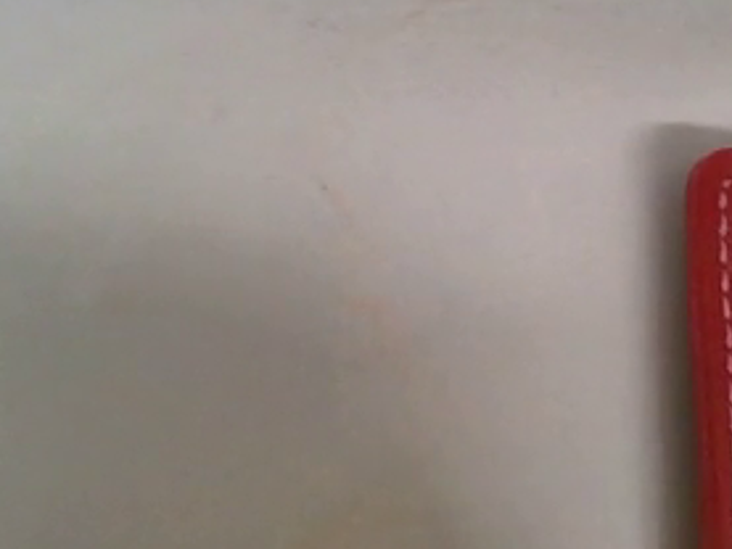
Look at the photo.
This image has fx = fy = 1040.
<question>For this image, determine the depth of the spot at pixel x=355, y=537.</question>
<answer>roughly 10.5 centimeters</answer>
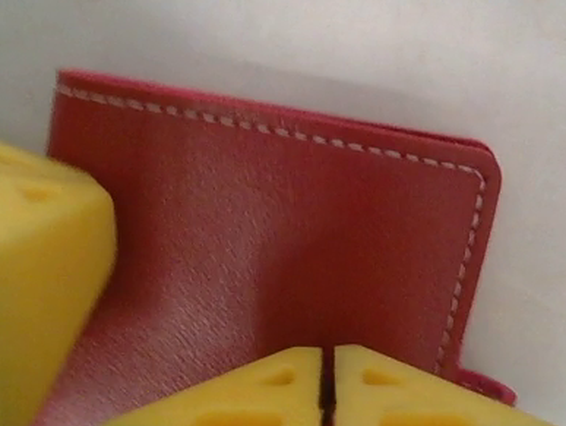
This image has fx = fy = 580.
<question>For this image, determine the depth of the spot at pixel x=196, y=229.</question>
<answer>roughly 9.8 centimeters</answer>
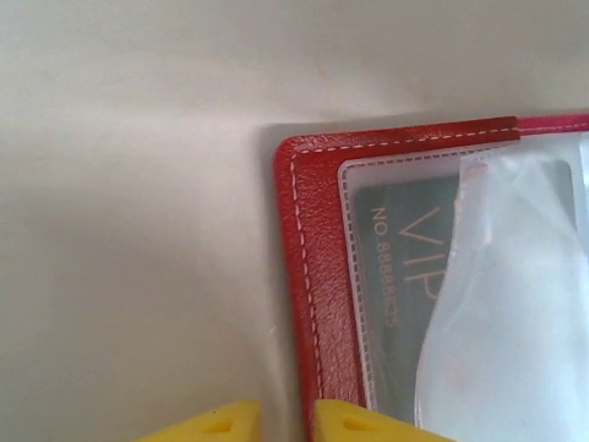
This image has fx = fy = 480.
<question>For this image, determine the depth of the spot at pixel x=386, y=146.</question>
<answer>roughly 10.3 centimeters</answer>
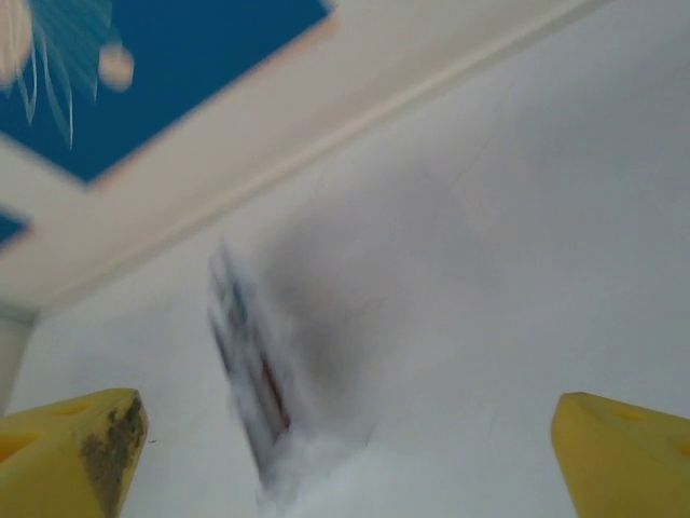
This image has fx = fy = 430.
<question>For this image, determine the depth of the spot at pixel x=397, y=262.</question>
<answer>roughly 41.0 centimeters</answer>
